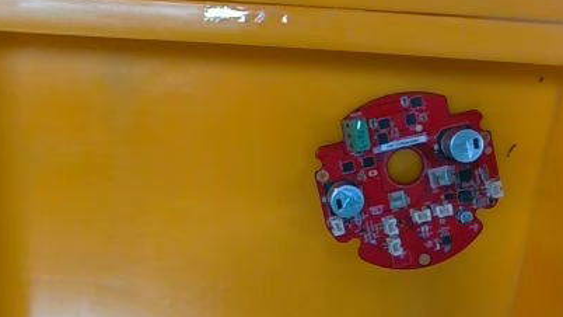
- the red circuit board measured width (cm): 9.1
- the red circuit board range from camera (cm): 28.3
